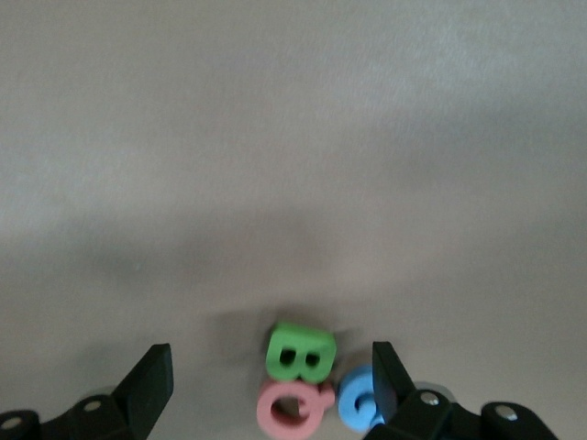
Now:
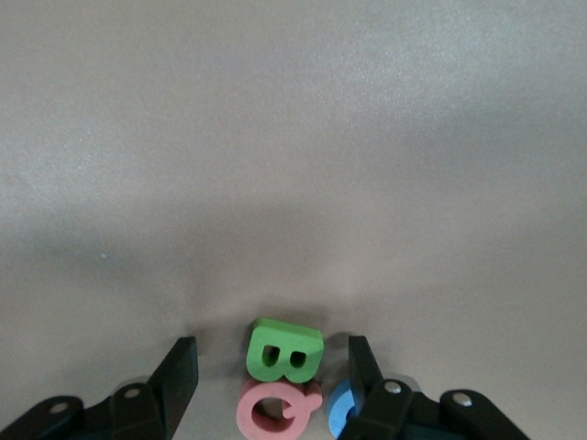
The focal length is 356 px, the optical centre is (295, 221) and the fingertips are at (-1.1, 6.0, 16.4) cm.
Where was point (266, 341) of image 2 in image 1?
[283, 344]
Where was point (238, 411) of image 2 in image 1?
[258, 408]
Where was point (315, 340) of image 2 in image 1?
[328, 342]
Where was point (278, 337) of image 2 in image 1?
[294, 341]
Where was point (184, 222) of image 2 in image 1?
[197, 228]
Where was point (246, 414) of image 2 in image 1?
[265, 412]
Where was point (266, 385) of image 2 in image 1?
[283, 384]
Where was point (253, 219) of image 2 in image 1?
[262, 224]
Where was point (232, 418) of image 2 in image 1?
[252, 415]
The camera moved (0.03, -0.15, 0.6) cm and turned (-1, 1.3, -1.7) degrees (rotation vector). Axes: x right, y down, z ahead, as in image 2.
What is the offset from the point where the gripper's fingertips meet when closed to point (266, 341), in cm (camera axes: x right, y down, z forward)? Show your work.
In image 1: (283, 344)
Lens distortion: small
Corrected for the turn = (283, 344) rotated by (1, -1.3, 1.7) degrees = (271, 337)
Disparity in x = 271 - 266 = 5 px, too small to triangulate
Depth by eye ≈ 14.8 cm
Right of the camera = (x - centre x) * depth / focal length = (266 - 295) * 14.8 / 356 = -1.2 cm
Down from the camera = (y - centre y) * depth / focal length = (341 - 221) * 14.8 / 356 = 5.0 cm
From the fingertips = (right, down, depth) - fingertips = (-1.2, 5.0, 14.8) - (-1.1, 6.0, 16.4) = (-0.1, -1.0, -1.6) cm
Between the fingers? maybe
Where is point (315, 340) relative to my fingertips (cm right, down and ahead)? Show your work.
In image 1: (328, 342)
Lens distortion: small
Corrected for the turn = (328, 342) rotated by (1, -1.3, 1.7) degrees = (316, 336)
Disparity in y = 336 - 340 = -4 px, too small to triangulate
Depth by eye ≈ 14.9 cm
Right of the camera = (x - centre x) * depth / focal length = (315 - 295) * 14.9 / 356 = 0.8 cm
Down from the camera = (y - centre y) * depth / focal length = (340 - 221) * 14.9 / 356 = 5.0 cm
From the fingertips = (right, down, depth) - fingertips = (0.8, 5.0, 14.9) - (-1.1, 6.0, 16.4) = (1.9, -1.0, -1.5) cm
Between the fingers? maybe
